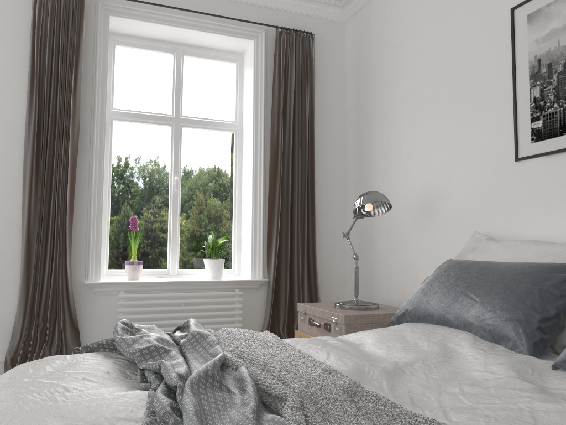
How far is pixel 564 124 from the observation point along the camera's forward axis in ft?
7.43

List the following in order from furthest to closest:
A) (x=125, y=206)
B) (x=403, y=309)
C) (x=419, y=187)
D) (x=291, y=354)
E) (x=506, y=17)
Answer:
(x=125, y=206)
(x=419, y=187)
(x=506, y=17)
(x=403, y=309)
(x=291, y=354)

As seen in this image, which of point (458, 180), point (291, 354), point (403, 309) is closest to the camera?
point (291, 354)

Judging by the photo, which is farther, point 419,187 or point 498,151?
point 419,187

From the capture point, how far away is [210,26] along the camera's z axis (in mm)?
3862

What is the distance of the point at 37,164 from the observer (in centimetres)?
328

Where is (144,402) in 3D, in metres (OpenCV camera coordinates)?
(-0.34, 0.46, 1.19)

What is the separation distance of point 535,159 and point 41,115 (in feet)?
9.96

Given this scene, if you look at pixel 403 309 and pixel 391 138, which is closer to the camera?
pixel 403 309

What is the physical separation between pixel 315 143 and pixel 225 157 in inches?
30.7

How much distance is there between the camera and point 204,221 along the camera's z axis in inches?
161

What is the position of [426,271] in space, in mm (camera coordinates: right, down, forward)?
(925, 382, 3150)

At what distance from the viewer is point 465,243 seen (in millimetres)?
2835

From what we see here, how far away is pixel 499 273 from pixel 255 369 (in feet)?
3.69

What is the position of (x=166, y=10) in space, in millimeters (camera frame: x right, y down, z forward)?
(-883, -1534, 3722)

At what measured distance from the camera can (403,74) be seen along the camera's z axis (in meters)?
3.47

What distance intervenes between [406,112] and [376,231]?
0.91m

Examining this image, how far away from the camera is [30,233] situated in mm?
3192

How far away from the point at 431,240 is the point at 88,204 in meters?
2.33

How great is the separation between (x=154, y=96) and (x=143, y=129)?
29 centimetres

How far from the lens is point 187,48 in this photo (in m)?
4.09

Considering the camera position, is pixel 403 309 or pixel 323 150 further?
pixel 323 150

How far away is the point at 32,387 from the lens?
1383 millimetres
